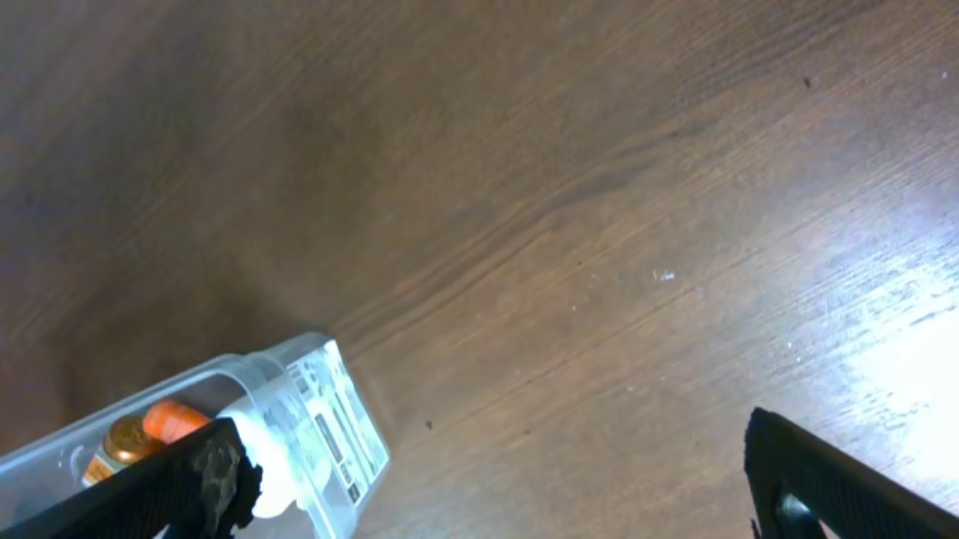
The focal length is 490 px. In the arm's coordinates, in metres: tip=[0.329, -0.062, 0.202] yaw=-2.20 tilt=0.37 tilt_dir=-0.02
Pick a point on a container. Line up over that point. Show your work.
Container: at (291, 379)
Going straight down, the gripper lands at: (550, 281)
Offset right in the image: about -0.141 m
Offset up in the image: about -0.052 m
Image right, in the arm's axes = (cos(yaw), sin(yaw)) = (cos(-2.20), sin(-2.20)) = (-0.589, -0.808)
Image up, in the arm's axes = (-sin(yaw), cos(yaw)) = (0.808, -0.589)
Move = offset right * image right + offset up * image up = -0.141 * (-0.589, -0.808) + (-0.052) * (0.808, -0.589) = (0.041, 0.145) m
Goal = tip + move = (0.329, -0.062) + (0.041, 0.145) = (0.370, 0.083) m
Distance to move = sqrt(0.041^2 + 0.145^2) = 0.151 m
Lined up to begin with (within 0.02 m)? 0.151 >= 0.02, so no
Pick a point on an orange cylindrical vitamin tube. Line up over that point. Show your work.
Orange cylindrical vitamin tube: at (171, 419)
Going straight down, the gripper lands at: (550, 281)
Offset right in the image: about -0.266 m
Offset up in the image: about -0.107 m
Image right, in the arm's axes = (cos(yaw), sin(yaw)) = (cos(-2.20), sin(-2.20)) = (-0.589, -0.808)
Image up, in the arm's axes = (-sin(yaw), cos(yaw)) = (0.808, -0.589)
Move = offset right * image right + offset up * image up = -0.266 * (-0.589, -0.808) + (-0.107) * (0.808, -0.589) = (0.070, 0.278) m
Goal = tip + move = (0.329, -0.062) + (0.070, 0.278) = (0.399, 0.216) m
Distance to move = sqrt(0.070^2 + 0.278^2) = 0.287 m
Lined up to begin with (within 0.02 m)? 0.287 >= 0.02, so no
